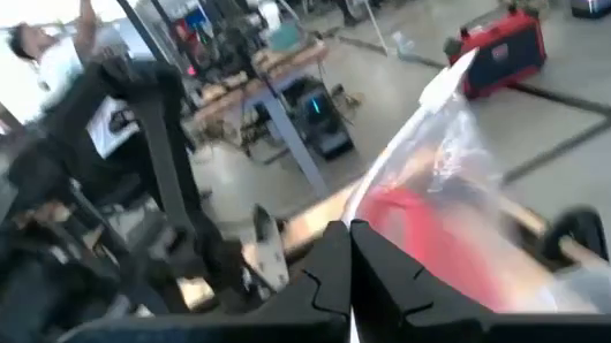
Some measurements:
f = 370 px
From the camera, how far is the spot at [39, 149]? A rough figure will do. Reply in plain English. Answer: The spot at [39, 149] sits about 0.34 m away.
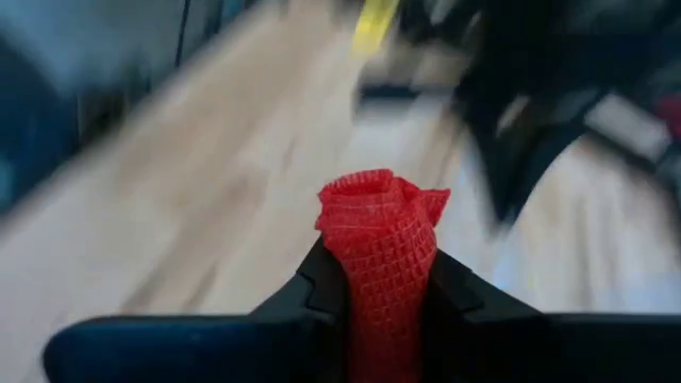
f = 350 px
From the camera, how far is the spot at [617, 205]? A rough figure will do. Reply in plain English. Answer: The spot at [617, 205] sits about 0.52 m away.
